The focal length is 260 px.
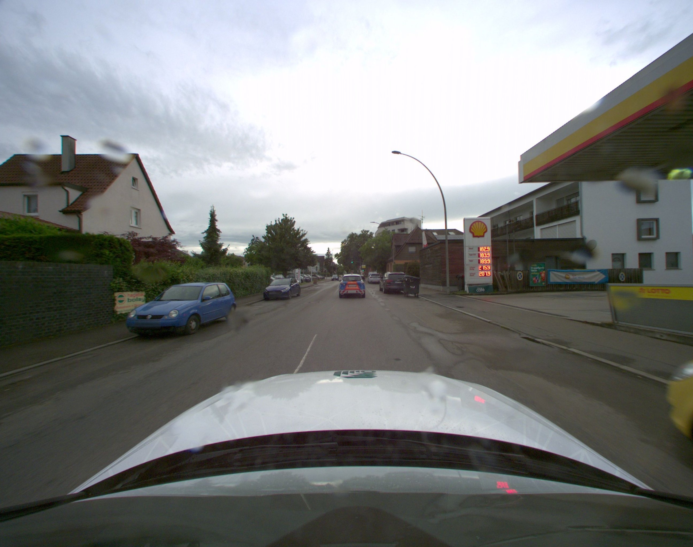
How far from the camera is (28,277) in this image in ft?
21.0

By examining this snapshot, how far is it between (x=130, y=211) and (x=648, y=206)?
39.2m

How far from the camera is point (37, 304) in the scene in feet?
21.6

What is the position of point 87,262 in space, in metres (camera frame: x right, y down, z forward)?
(-8.61, -0.31, 8.47)

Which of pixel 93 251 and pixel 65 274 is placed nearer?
pixel 65 274

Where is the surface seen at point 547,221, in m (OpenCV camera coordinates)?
(18.07, -4.60, 23.93)

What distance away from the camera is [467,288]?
17.3 m

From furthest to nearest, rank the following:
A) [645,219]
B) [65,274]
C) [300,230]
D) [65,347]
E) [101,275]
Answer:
[300,230], [645,219], [101,275], [65,274], [65,347]

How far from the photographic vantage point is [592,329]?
662 centimetres

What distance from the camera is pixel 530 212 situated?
28.5 meters

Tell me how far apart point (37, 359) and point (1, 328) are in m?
1.87

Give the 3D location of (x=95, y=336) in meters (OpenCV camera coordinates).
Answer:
(-6.89, 1.73, 6.99)

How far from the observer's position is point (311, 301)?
51.1 ft

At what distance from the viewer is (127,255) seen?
935cm

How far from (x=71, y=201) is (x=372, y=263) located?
1660 inches

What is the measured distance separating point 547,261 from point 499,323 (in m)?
16.5

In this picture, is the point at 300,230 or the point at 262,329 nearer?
the point at 262,329

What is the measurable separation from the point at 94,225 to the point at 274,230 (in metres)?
16.7

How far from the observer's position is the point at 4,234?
9.64 metres

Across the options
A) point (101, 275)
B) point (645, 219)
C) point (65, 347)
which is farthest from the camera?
point (645, 219)

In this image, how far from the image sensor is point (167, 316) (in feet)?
22.7

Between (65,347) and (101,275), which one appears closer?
(65,347)

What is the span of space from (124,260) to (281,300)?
863cm
